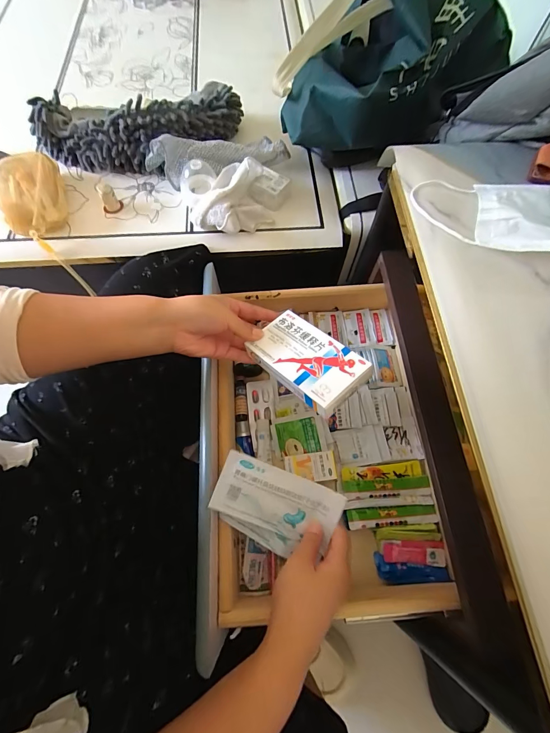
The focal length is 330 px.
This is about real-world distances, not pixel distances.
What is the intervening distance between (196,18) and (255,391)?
912mm

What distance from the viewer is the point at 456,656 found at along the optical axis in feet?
1.047

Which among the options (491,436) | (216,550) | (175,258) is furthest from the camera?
(175,258)

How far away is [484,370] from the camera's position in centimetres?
33.1

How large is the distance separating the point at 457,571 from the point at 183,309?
40.3 cm

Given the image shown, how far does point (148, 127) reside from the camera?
0.503 metres

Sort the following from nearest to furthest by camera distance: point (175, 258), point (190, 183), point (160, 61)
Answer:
point (175, 258) → point (190, 183) → point (160, 61)

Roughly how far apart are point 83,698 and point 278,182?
25.65 inches

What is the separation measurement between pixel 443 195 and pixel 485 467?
27.5 cm

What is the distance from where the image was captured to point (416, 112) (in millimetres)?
440

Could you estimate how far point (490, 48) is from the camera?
45.0cm

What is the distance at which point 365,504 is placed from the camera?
429mm

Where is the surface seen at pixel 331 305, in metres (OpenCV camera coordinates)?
(0.091, -0.097, 0.527)

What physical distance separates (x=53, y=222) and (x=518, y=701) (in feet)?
2.354

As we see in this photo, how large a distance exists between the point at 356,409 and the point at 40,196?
0.558m

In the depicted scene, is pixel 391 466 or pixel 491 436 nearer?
pixel 491 436

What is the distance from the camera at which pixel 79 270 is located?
1.715 feet

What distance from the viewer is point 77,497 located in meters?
0.392

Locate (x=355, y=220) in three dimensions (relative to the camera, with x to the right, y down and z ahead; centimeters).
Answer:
(12.6, -22.7, 51.4)

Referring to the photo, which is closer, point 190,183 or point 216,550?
point 216,550

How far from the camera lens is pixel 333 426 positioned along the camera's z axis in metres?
0.482

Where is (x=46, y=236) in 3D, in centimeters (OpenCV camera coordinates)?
(-33.4, -19.0, 48.3)

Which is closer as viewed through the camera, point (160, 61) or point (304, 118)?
point (304, 118)
